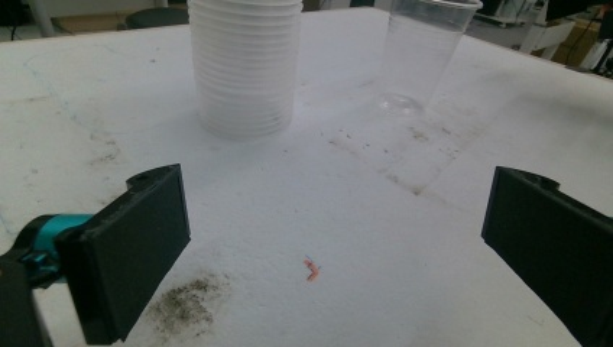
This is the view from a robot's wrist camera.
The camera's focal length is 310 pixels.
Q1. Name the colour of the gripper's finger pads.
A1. The gripper's finger pads are black.

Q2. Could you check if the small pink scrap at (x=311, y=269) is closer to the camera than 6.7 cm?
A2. No.

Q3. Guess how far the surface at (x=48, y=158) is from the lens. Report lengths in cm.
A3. 18.1

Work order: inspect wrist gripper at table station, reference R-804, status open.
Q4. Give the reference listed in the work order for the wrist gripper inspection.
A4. The reference listed is R-804.

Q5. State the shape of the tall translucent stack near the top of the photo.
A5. The stack is roughly cylindrical, with many ridges around it.

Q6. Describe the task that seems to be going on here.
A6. The gripper seems to be getting ready to handle the plastic items on the table, though it isn't holding anything yet.

